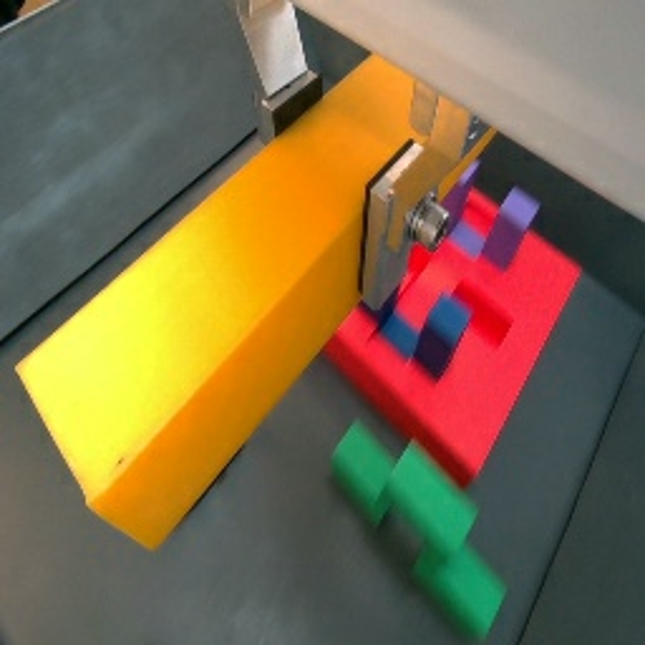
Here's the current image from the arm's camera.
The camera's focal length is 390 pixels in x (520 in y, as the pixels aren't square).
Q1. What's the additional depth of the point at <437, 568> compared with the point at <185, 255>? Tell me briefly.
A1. 19.1cm.

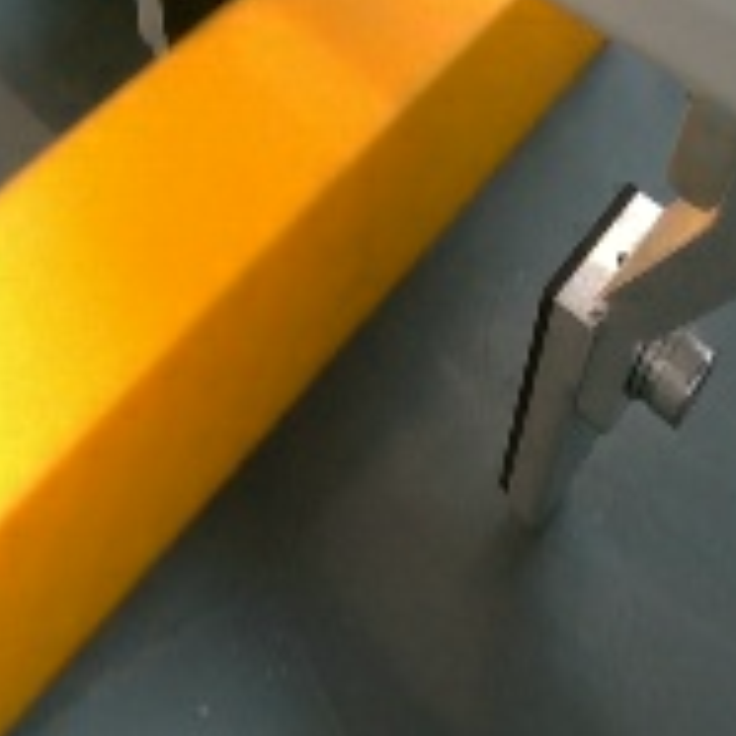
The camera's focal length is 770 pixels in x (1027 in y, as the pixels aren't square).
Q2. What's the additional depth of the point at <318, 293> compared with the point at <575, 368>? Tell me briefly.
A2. 3.1cm.

